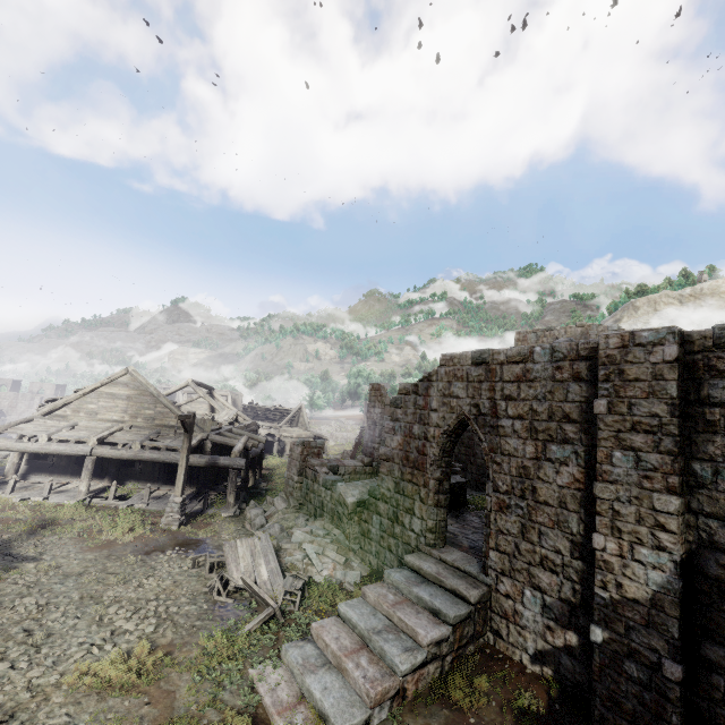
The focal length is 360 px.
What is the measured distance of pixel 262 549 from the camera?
1191cm

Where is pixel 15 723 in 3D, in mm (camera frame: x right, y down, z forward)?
(-5777, 6003, 6031)

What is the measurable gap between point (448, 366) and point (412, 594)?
20.6 ft

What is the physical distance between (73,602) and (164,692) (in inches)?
177

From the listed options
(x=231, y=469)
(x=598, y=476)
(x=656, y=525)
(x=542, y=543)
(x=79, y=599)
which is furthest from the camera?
(x=231, y=469)

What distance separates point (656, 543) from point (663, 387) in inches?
108

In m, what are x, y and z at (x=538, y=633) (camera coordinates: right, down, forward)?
(3.90, 6.01, 8.02)

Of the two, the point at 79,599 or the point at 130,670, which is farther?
the point at 79,599

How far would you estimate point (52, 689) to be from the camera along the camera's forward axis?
22.2 ft

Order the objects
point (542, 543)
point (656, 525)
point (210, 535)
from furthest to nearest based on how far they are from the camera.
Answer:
point (210, 535), point (542, 543), point (656, 525)

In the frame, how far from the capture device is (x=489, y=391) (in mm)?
9984

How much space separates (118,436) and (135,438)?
34.0 inches

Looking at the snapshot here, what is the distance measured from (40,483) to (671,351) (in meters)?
23.5

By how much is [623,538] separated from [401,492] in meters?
6.47

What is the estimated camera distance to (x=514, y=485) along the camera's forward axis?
900 centimetres

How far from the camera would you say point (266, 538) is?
488 inches

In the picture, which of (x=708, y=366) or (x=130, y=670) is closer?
(x=708, y=366)

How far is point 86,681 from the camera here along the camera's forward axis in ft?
22.4

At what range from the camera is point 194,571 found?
38.4 ft

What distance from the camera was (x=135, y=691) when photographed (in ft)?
22.6

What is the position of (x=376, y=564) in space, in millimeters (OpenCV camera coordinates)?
(488, 6968, 12492)

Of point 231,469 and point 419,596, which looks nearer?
point 419,596

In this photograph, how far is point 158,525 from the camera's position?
49.8ft
